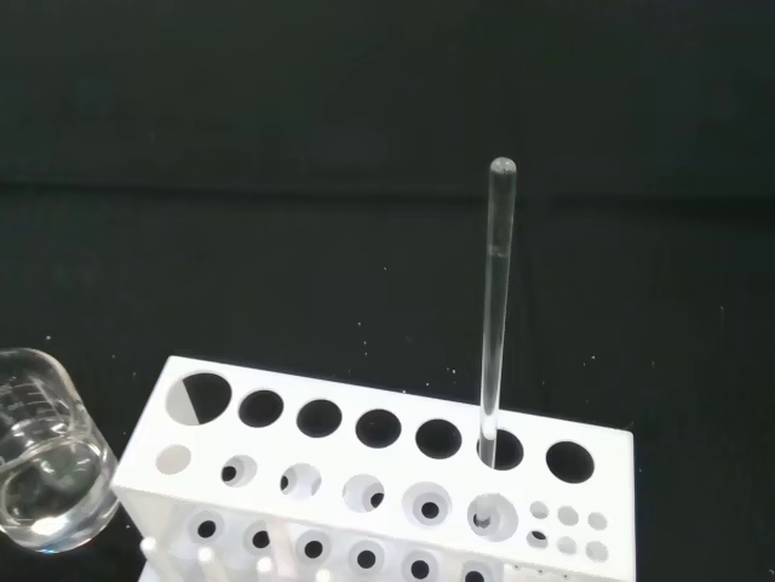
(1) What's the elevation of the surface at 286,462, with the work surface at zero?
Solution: 9.1 cm.
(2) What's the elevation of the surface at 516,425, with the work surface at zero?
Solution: 9.1 cm.
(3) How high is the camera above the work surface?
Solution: 39.7 cm.
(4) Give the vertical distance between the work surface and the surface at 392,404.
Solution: 9.0 cm.
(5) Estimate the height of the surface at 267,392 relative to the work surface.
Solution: 8.3 cm.
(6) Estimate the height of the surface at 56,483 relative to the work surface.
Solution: 5.3 cm.
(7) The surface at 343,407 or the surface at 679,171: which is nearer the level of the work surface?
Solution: The surface at 679,171.
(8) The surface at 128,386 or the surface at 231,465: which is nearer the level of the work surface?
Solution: The surface at 128,386.
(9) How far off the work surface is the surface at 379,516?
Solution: 9.0 cm.
